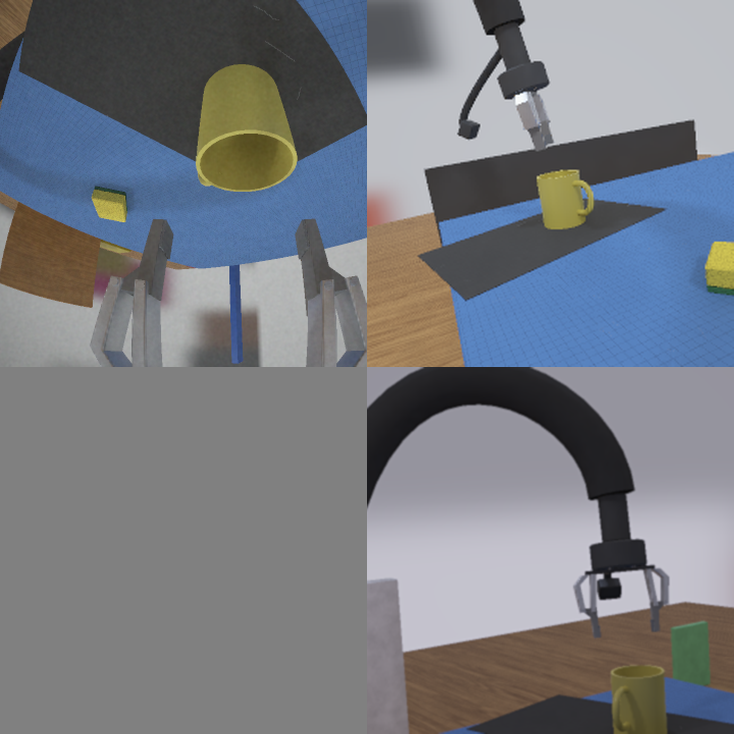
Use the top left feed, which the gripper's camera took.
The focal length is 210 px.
depth check: the sponge located at (110,204) beyond the point at (182,90)?
[A] No [B] Yes
=> B
please estimate depth for the mug located at (240,112)
[A] 64 millimetres [B] 133 millimetres [C] 31 millimetres
=> B
Depth check: is the point at (325,39) in front of the point at (122,213) from the camera's point of view?
[A] No [B] Yes
=> B
Please verify whether the lens is less than 800 millimetres from the point at (334,193).
[A] Yes [B] No
=> A
Work out how far the point at (108,7) is from the camera's viewpoint.
[A] 68 millimetres [B] 133 millimetres
=> B
I want to know how far the point at (156,7) is from the camera.
[A] 134 millimetres [B] 279 millimetres [C] 193 millimetres
=> A
From the camera, how far is the point at (176,14)?
[A] 313 millimetres [B] 138 millimetres [C] 472 millimetres [D] 208 millimetres
=> B
